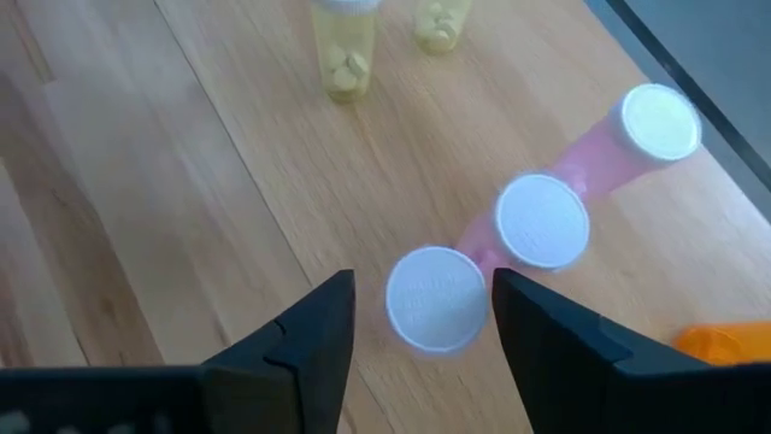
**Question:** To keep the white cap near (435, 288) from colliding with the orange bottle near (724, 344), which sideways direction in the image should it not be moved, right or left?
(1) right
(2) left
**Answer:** 1

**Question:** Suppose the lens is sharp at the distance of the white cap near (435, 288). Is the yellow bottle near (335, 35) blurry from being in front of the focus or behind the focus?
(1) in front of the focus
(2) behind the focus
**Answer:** 2

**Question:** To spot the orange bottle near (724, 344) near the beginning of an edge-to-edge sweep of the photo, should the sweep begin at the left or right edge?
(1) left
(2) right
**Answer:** 2

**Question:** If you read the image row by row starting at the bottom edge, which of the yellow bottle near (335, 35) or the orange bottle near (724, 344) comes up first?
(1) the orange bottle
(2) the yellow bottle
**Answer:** 1

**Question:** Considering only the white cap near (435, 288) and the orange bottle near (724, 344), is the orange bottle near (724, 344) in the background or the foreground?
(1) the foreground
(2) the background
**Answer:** 2

